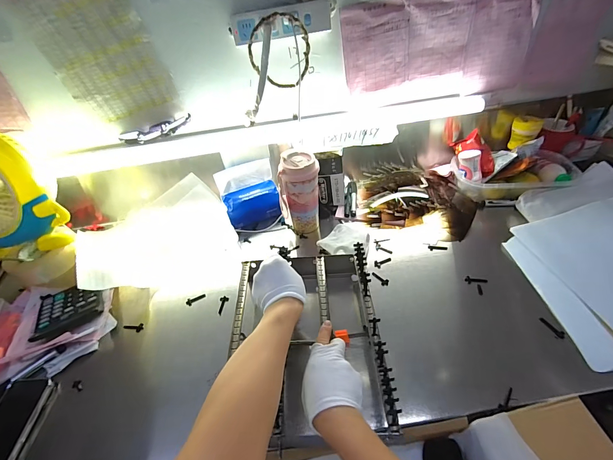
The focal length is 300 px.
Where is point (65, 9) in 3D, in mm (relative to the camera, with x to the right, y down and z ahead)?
(-444, -406, 549)

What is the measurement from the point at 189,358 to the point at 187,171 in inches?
18.81

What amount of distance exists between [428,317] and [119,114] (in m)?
0.78

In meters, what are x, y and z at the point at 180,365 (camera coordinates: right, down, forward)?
(-0.240, 0.259, 0.572)

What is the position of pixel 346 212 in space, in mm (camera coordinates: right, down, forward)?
(102, -45, 762)

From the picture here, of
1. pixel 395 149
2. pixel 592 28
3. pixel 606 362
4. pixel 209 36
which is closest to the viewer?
pixel 606 362

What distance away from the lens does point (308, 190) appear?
2.125 ft

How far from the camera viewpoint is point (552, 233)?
2.035 ft

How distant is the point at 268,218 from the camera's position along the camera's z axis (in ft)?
2.56

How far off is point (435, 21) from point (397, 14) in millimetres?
86

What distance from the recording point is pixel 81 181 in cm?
83.0

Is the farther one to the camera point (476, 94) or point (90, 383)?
point (476, 94)

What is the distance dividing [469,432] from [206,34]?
826mm

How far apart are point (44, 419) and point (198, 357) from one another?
9.38 inches

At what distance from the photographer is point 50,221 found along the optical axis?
1.976 ft

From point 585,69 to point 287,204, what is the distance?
2.591 ft

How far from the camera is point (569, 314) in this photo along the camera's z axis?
1.673 feet

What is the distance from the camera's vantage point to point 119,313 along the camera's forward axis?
26.75 inches

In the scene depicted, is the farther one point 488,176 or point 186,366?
point 488,176

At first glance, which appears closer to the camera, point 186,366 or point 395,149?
point 186,366

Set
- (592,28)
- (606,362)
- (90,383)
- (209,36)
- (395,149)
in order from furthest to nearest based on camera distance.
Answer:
(395,149) > (592,28) > (209,36) > (90,383) > (606,362)

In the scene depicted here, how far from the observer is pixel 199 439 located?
233mm

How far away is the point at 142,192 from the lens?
87.5cm
